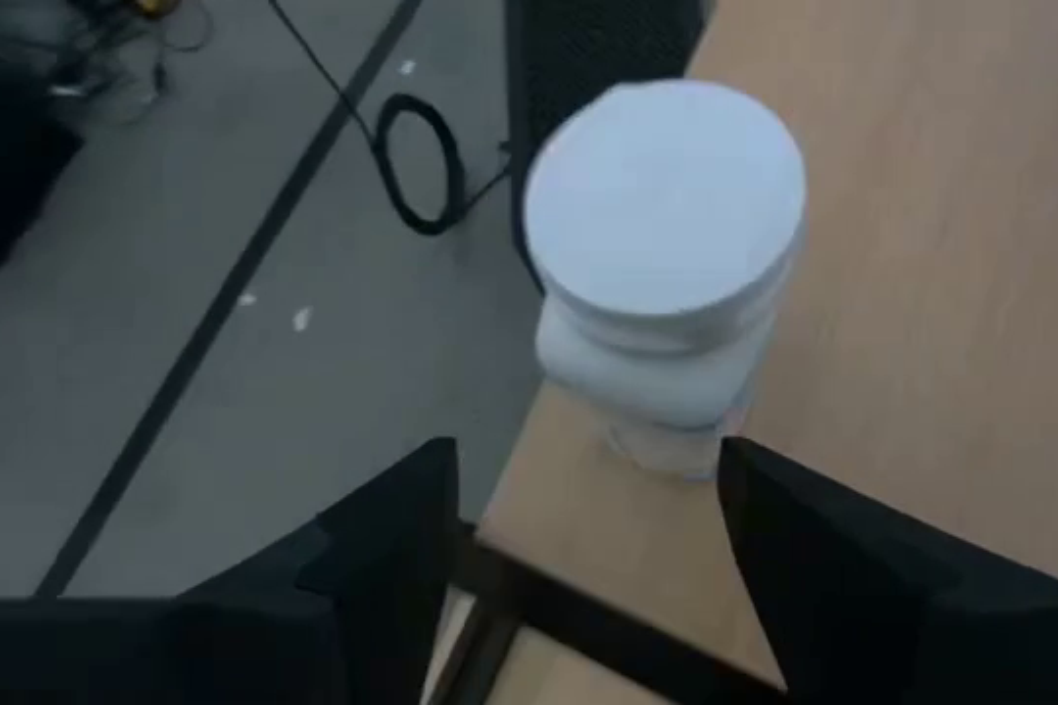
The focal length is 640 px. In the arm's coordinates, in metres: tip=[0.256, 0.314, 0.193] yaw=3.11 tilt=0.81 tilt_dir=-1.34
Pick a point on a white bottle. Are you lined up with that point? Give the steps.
White bottle: at (665, 206)
Where the gripper would land if lowered vertically: (631, 519)
Offset right in the picture ≈ 0.018 m
Offset up in the picture ≈ 0.028 m
Picture right, in the arm's axes = (cos(yaw), sin(yaw)) = (cos(3.11), sin(3.11)) = (-1.000, 0.032)
Picture up, in the arm's axes = (-sin(yaw), cos(yaw)) = (-0.032, -1.000)
Move = offset right × picture right + offset up × picture up = 0.018 × (-1.000, 0.032) + 0.028 × (-0.032, -1.000) = (-0.019, -0.027) m
Goal = tip + move = (0.256, 0.314) + (-0.019, -0.027) = (0.237, 0.287) m
Distance to move = √((-0.019)² + (-0.027)²) = 0.033 m
Lined up (within 0.02 m)? 0.033 ≥ 0.02, so no
